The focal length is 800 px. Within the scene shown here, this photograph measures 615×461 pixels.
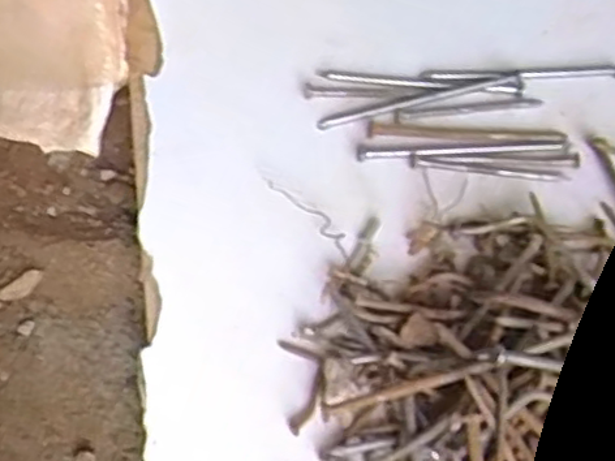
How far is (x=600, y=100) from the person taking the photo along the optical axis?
1.377ft

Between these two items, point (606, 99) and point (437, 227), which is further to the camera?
point (606, 99)

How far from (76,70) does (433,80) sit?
7.17 inches

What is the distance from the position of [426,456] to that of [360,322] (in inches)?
2.42

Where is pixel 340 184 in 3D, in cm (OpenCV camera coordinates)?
(1.5, -2.1, 37.0)

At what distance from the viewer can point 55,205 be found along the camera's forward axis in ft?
1.286

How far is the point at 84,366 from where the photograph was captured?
1.107ft

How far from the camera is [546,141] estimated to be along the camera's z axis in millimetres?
400

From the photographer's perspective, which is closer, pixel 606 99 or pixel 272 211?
pixel 272 211

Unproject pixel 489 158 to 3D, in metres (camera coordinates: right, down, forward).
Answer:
(0.088, -0.035, 0.391)

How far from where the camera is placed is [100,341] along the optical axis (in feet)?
1.127

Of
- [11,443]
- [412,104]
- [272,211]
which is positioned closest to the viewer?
[11,443]

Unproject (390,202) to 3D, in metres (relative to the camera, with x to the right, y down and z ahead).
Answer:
(0.038, -0.013, 0.371)

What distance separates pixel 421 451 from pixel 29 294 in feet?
0.602

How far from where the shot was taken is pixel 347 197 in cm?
36.6

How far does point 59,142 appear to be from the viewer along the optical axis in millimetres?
409

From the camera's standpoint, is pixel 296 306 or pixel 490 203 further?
pixel 490 203

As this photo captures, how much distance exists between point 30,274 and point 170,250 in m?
0.066

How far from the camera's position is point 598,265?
0.370 meters

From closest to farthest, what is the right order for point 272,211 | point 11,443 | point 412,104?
point 11,443, point 272,211, point 412,104

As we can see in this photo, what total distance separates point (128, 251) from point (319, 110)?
0.384ft

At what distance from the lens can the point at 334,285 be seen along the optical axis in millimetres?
344

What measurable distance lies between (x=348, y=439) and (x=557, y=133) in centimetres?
19.3
